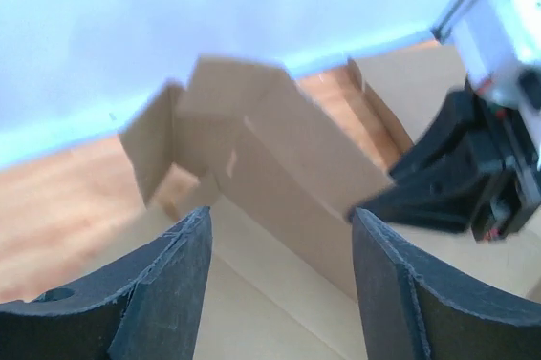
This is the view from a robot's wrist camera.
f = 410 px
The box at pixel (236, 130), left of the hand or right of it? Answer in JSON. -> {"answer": "left"}
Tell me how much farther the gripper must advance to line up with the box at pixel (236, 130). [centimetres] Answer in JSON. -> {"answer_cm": 14.6}
